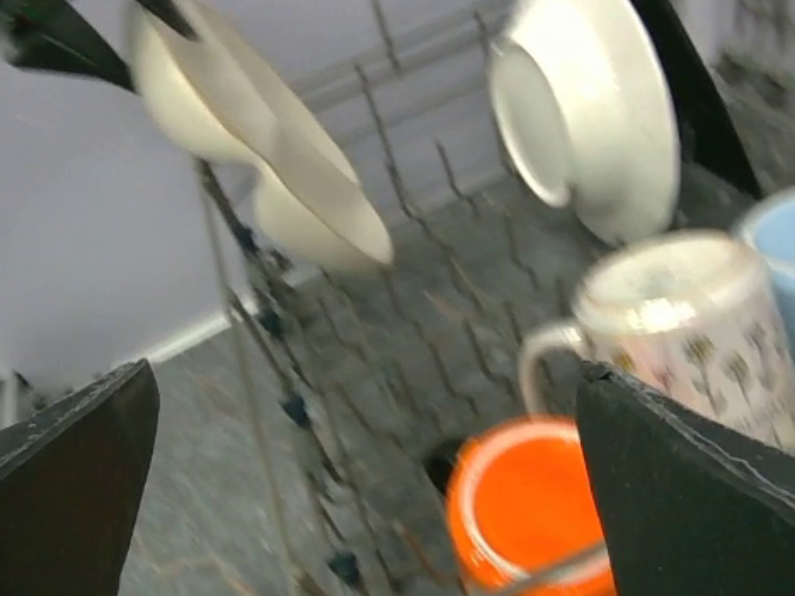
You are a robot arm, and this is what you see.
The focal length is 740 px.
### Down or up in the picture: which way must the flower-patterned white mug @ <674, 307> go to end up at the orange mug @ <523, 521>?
Down.

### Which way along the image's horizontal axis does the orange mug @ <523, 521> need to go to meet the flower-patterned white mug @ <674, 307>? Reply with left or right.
Right.

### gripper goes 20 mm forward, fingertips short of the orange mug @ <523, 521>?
Yes.

